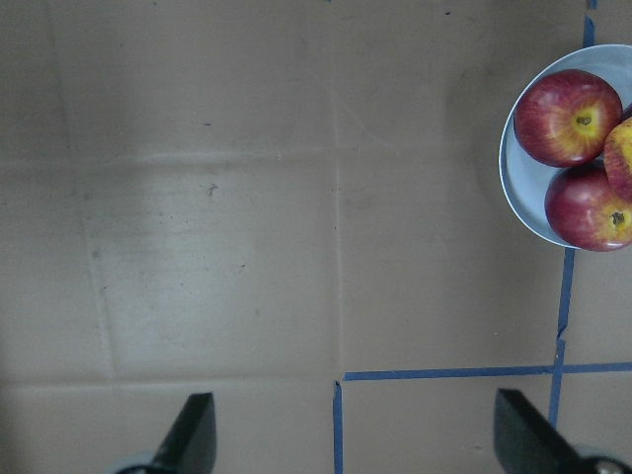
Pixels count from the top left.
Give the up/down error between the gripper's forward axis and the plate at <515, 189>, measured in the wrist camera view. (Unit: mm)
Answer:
72 mm up
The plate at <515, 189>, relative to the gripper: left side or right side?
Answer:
right
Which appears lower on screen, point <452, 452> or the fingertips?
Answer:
point <452, 452>
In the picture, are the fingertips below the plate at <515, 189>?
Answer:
yes
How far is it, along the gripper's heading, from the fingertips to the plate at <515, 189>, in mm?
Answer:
289 mm
